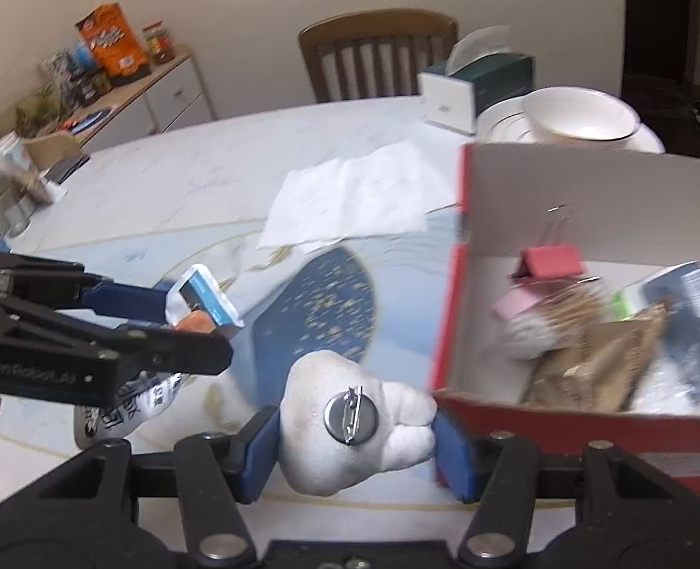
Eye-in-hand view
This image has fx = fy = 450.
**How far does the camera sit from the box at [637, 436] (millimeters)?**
158mm

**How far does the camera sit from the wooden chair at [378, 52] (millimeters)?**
1192mm

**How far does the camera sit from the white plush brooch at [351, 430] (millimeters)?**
128mm

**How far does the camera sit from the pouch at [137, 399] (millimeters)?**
207mm

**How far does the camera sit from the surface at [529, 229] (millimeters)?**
349mm

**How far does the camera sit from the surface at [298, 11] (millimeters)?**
1138mm

